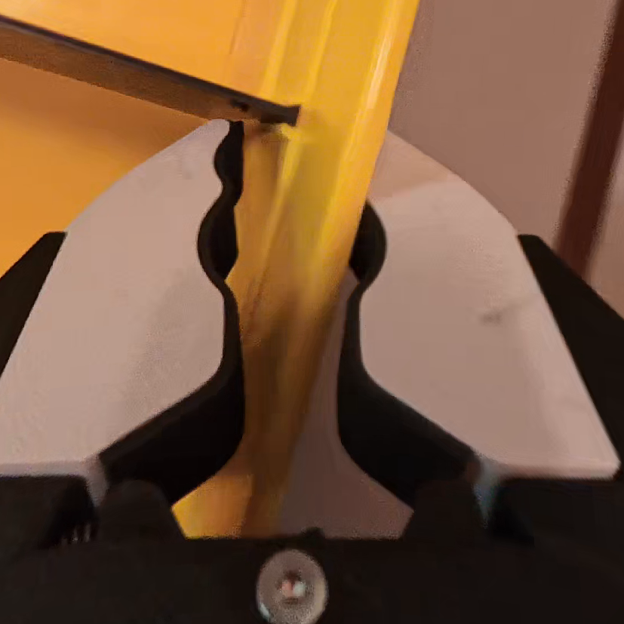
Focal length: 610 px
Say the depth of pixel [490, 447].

Approximately 7.1 centimetres.

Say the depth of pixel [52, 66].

Approximately 14.3 centimetres.

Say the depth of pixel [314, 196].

Approximately 10.5 centimetres.

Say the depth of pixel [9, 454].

Approximately 6.8 centimetres.

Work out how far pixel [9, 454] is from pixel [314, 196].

Around 6.0 centimetres, point to point.

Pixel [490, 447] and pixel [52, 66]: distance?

My estimate is 13.6 centimetres.

